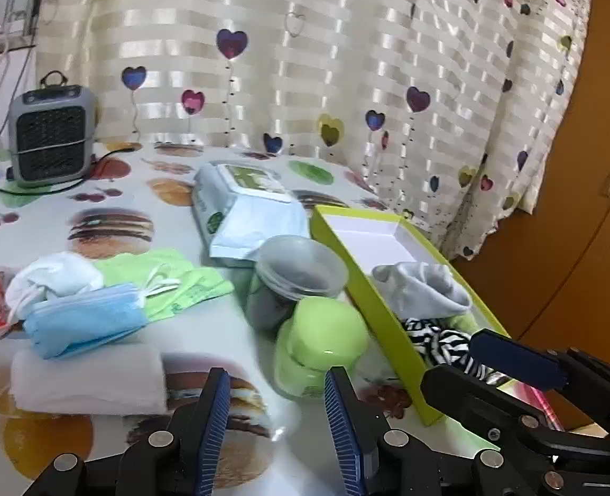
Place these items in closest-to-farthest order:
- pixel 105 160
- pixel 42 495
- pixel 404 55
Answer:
1. pixel 42 495
2. pixel 105 160
3. pixel 404 55

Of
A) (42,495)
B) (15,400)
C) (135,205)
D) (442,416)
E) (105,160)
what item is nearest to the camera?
(42,495)

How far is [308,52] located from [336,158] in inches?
10.20

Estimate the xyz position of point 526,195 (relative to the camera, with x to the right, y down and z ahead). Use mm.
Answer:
(711, -191, 863)

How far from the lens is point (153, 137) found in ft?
1.790

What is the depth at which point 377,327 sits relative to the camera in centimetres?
28.3

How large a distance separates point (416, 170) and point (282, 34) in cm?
50.0

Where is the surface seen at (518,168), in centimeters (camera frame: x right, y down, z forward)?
(63.4, -25.5, 80.2)

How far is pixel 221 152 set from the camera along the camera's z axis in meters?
0.579

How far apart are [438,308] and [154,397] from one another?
0.782 ft

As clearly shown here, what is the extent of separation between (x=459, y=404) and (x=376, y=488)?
0.060m

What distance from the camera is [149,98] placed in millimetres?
501

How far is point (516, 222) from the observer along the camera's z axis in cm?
91.2

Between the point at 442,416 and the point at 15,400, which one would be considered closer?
the point at 15,400

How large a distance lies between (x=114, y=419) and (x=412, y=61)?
2.734 ft

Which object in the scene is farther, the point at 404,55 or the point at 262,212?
the point at 404,55

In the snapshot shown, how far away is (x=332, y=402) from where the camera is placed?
0.102 meters

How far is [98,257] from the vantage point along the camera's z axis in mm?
258

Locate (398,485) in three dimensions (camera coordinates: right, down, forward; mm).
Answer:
(23, 52, 57)

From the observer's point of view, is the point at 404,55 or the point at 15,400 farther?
the point at 404,55

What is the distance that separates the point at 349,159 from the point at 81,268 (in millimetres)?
635

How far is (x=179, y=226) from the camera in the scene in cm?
33.5

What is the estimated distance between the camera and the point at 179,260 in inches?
11.30
